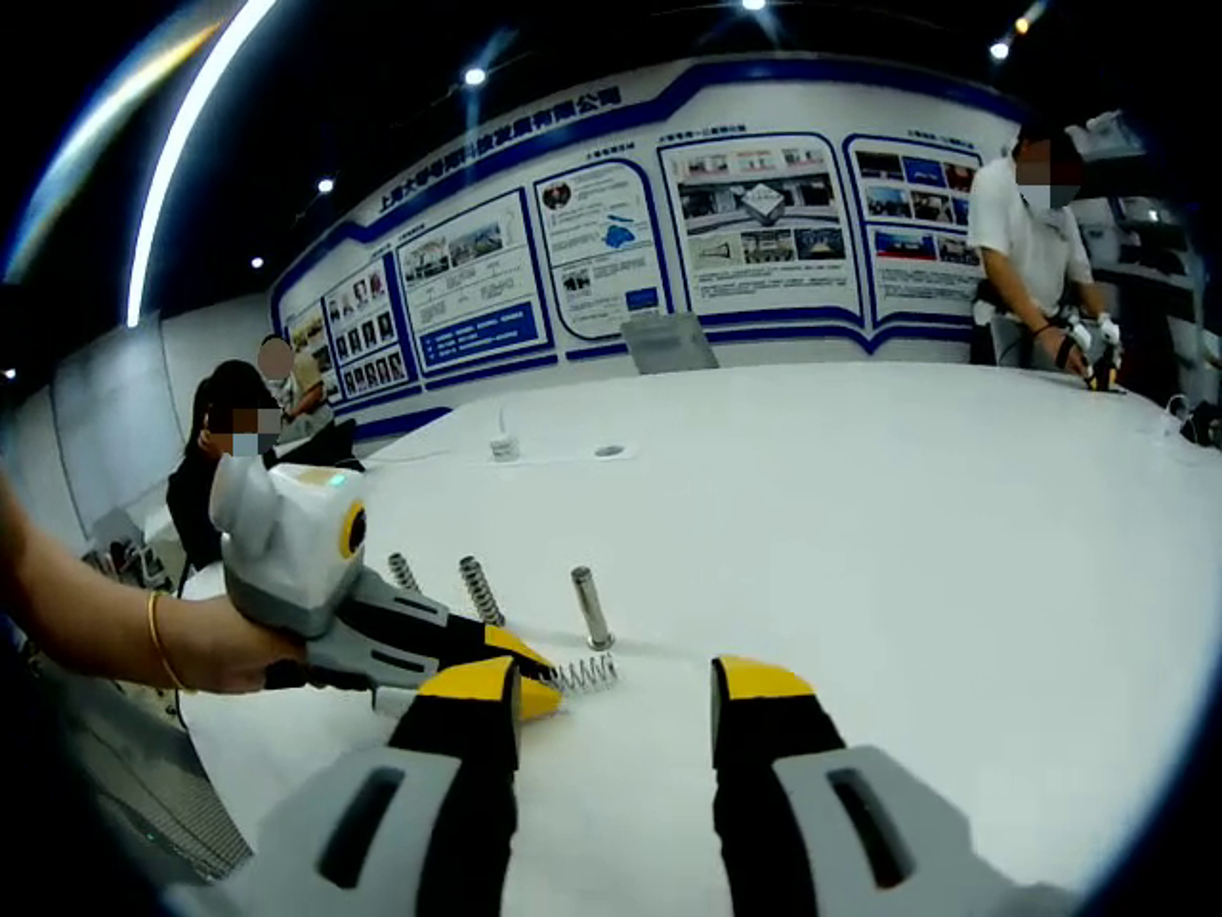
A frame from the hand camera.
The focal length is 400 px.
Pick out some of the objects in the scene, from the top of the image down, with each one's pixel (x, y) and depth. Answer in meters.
gray chair: [671, 342], 1.526 m
silver metal bolt: [602, 639], 0.234 m

